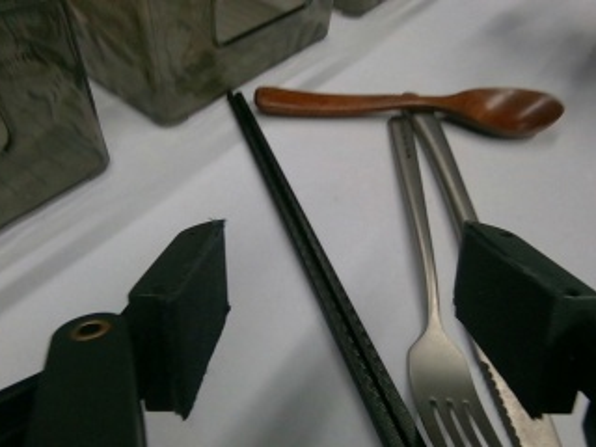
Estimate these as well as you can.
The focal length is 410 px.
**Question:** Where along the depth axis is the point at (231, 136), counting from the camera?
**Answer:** approx. 213 mm

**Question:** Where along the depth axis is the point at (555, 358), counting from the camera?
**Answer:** approx. 68 mm

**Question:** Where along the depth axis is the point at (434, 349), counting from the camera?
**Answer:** approx. 153 mm

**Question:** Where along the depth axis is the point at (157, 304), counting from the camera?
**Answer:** approx. 68 mm

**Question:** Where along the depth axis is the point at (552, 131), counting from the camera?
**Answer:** approx. 254 mm

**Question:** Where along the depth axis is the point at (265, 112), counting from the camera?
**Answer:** approx. 226 mm

